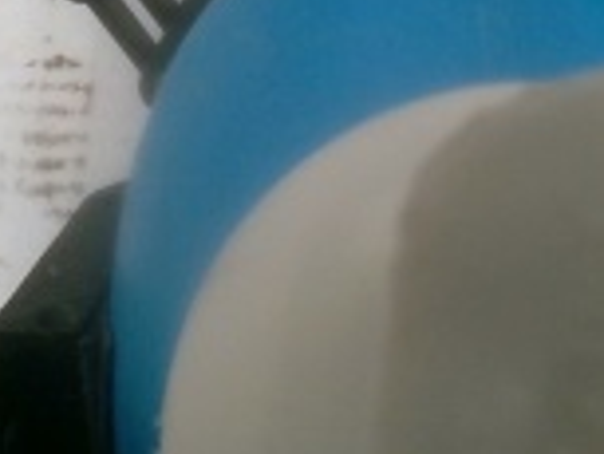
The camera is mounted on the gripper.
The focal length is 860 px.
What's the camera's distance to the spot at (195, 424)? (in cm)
6.8
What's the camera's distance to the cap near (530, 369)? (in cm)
5.6
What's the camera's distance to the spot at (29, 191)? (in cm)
38.1
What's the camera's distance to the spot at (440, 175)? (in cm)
5.9
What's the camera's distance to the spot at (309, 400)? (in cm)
6.1
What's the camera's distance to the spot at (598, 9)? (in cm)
7.6
